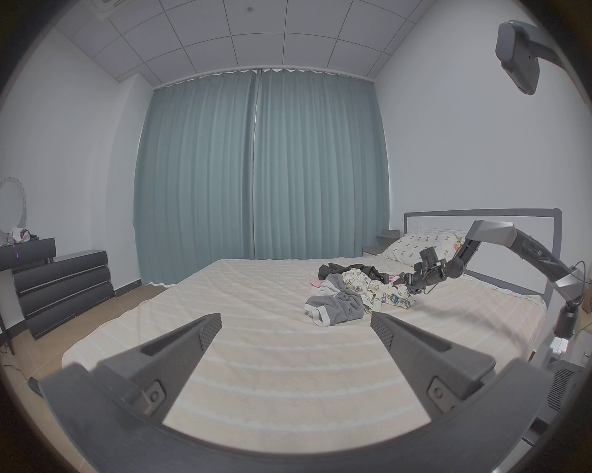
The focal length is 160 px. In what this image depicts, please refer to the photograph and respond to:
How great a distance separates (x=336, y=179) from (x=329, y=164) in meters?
0.190

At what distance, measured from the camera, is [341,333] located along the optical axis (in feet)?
1.479

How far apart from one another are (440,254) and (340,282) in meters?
0.830

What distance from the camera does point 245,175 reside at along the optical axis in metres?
1.639

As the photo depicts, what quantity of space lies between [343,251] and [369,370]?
1600 millimetres

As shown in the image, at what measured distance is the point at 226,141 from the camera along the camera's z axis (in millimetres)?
1580

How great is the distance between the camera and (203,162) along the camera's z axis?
62.18 inches

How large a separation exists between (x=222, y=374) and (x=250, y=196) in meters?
1.600

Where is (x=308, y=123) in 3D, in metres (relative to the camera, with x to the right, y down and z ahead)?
(0.167, -1.358, 1.659)

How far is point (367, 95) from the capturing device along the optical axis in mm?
1682

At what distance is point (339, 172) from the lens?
175.0 centimetres

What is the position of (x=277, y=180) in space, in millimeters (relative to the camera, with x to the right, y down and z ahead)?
(-195, -612, 1689)

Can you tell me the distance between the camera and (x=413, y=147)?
128.0 centimetres

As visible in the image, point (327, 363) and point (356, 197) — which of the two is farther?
point (356, 197)

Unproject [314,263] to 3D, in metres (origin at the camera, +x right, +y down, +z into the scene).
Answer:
(0.165, 0.236, 1.358)

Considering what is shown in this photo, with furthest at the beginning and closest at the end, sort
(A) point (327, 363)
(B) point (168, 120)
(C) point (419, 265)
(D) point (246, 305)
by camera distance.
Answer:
(B) point (168, 120) → (D) point (246, 305) → (C) point (419, 265) → (A) point (327, 363)

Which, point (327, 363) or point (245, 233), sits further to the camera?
point (245, 233)

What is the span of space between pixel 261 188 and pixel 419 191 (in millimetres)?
1651

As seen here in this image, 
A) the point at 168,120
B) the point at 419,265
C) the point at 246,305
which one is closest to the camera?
the point at 419,265

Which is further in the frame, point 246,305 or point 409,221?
point 409,221

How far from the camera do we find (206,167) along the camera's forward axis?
159.0 cm

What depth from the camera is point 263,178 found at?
167.1 centimetres

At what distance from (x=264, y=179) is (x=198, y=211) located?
0.832 m
